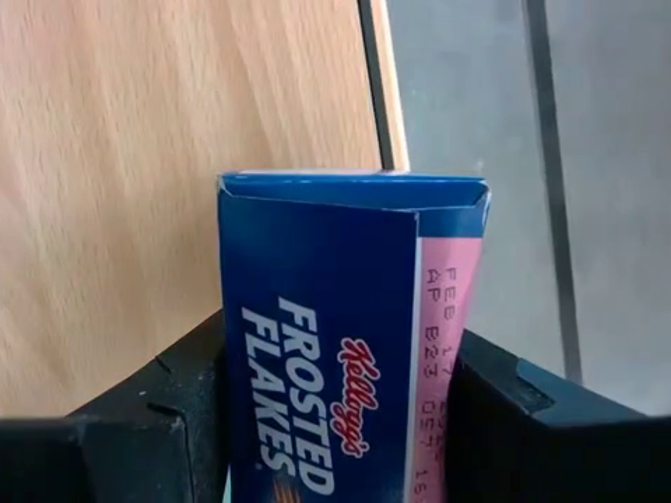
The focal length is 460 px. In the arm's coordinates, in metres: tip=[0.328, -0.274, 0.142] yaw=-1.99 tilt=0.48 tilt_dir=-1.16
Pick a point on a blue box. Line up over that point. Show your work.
Blue box: at (340, 337)
Spot straight below the gripper: (244, 293)
Gap right in the picture ≈ -0.017 m (as if seen from straight overhead; perspective puts the point's pixel right of the landing spot)
Gap up in the picture ≈ 0.006 m (as if seen from straight overhead; perspective puts the point's pixel below the landing spot)
Picture right, in the arm's axes = (cos(yaw), sin(yaw)) = (cos(-1.99), sin(-1.99)) = (-0.407, -0.913)
Picture up, in the arm's axes = (-sin(yaw), cos(yaw)) = (0.913, -0.407)
Move = gap right × picture right + gap up × picture up = -0.017 × (-0.407, -0.913) + 0.006 × (0.913, -0.407) = (0.012, 0.013) m
Goal = tip + move = (0.328, -0.274) + (0.012, 0.013) = (0.340, -0.261) m
Length of the move = √(0.012² + 0.013²) = 0.018 m
Lined up before the move (within 0.02 m)? 0.018 < 0.02, so yes
